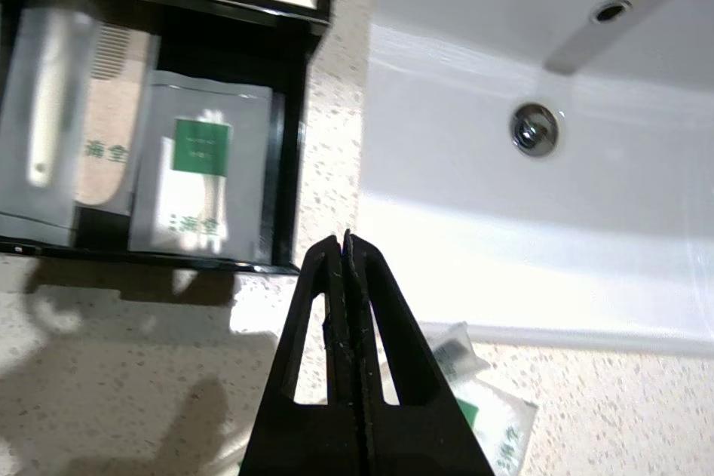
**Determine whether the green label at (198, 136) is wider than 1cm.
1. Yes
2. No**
1. Yes

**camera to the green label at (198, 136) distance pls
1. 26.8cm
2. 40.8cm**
1. 26.8cm

